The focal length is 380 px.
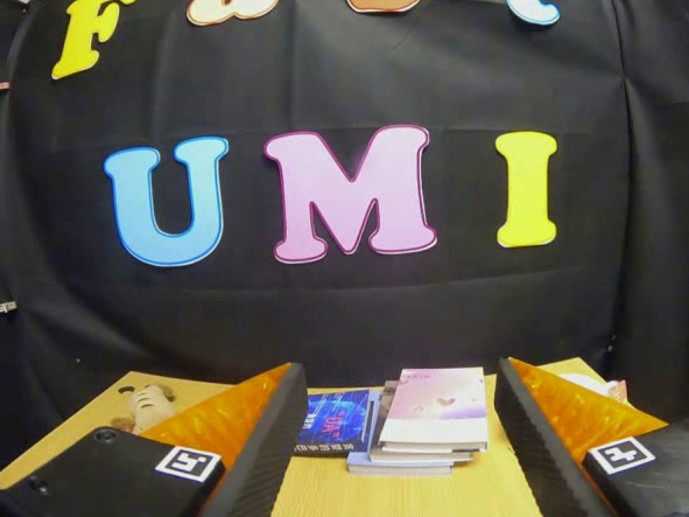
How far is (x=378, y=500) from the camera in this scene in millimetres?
459

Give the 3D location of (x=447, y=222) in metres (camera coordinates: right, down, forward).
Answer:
(0.233, -0.093, 0.847)

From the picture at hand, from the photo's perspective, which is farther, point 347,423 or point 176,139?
point 176,139

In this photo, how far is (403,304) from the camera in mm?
869

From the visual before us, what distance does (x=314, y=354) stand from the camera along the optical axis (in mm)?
889

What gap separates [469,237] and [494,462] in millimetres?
568

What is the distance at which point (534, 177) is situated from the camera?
0.84 m

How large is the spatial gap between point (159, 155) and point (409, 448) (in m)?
0.86

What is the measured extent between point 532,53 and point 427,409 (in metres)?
1.00

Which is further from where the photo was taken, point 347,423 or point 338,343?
point 338,343

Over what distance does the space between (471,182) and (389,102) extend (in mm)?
289

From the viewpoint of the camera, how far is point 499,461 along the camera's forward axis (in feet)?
1.62

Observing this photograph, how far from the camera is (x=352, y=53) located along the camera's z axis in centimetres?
78.2

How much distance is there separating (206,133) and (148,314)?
21.08 inches

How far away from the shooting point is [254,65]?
78.4cm

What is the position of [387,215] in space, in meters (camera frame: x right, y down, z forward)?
(0.095, -0.109, 0.839)

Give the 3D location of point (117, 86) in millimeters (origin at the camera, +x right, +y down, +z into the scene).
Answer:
(-632, -484, 792)

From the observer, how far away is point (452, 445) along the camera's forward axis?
0.47 metres

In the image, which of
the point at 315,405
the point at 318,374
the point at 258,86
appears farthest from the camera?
the point at 318,374

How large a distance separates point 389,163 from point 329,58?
32.6 cm

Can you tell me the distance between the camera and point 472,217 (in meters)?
0.85

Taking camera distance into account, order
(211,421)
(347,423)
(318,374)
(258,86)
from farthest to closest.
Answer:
(318,374) > (258,86) > (347,423) > (211,421)

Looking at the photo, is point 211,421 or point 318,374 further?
point 318,374
